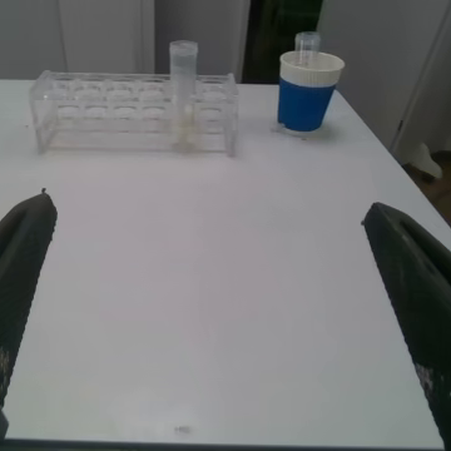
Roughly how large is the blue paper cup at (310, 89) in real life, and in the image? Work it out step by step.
True span ~ 9.4 cm
Edges: (308, 131), (312, 56)
Span in pixels = sqrt((312 - 308)**2 + (131 - 56)**2) = 75 px
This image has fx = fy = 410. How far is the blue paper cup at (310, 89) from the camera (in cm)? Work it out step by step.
Distance = focal length * true span / span in pixels = 410 * 9.4 / 75 = 51.4 cm
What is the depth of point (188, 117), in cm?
48.0
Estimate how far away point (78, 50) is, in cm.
130.0
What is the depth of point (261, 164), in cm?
47.8
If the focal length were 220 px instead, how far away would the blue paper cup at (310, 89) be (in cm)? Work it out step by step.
Distance = focal length * true span / span in pixels = 220 * 9.4 / 75 = 27.6 cm
